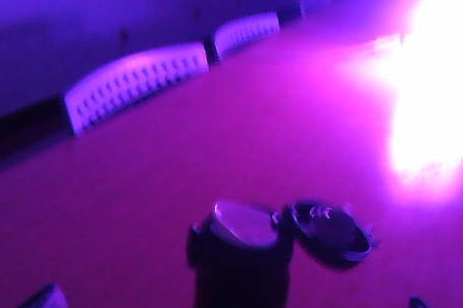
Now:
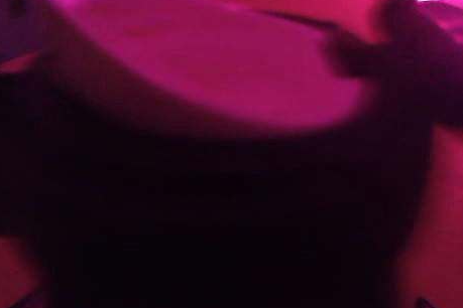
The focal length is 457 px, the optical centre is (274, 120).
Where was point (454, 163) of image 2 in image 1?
hidden
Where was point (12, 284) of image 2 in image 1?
out of view
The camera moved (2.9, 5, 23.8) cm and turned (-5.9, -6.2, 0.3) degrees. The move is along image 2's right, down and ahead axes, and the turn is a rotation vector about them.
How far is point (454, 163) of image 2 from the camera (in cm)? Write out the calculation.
In image 1: hidden, so can't triangulate
Depth by eye ~ 41.0 cm
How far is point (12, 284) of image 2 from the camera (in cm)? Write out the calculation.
In image 1: out of view, so can't triangulate
Depth by eye ~ 28.0 cm
